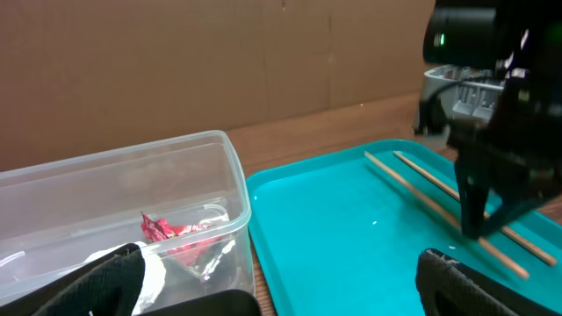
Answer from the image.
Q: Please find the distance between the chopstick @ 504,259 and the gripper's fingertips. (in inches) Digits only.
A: 11.4
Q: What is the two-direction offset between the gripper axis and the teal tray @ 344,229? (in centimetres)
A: right 7.5, down 15.0
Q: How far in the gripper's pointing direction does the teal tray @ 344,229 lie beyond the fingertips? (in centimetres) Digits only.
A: 19.5
